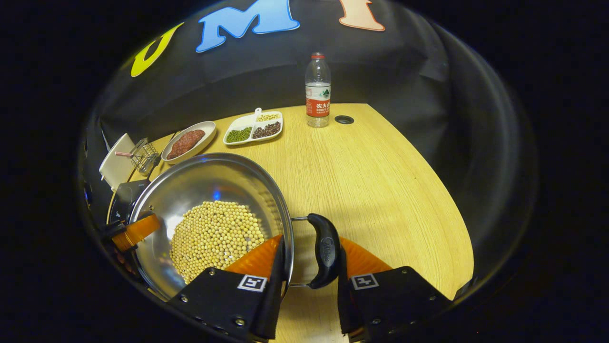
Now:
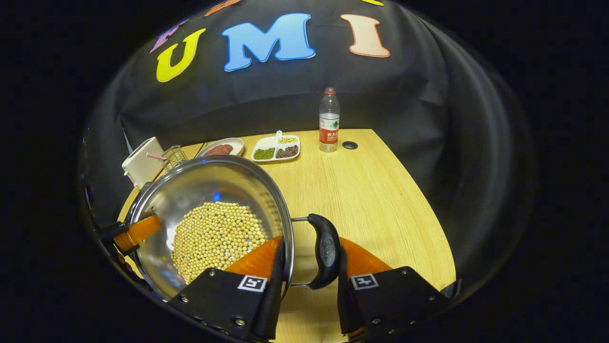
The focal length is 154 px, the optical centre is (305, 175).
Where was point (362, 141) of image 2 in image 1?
[359, 116]
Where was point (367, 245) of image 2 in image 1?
[382, 252]
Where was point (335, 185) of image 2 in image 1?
[330, 168]
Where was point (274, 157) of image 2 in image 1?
[250, 137]
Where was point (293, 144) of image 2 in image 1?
[274, 121]
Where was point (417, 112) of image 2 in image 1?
[417, 87]
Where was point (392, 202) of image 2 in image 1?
[406, 189]
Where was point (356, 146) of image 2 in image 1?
[351, 120]
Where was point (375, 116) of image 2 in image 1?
[371, 91]
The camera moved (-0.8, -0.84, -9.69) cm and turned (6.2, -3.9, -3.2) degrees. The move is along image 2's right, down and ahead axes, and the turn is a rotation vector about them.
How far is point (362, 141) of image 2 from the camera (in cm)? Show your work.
Same point in image 1: (359, 116)
Lens distortion: too large to triangulate
Depth ≈ 52.7 cm
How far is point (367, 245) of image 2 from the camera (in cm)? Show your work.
Same point in image 1: (382, 252)
Lens distortion: too large to triangulate
Depth ≈ 23.7 cm
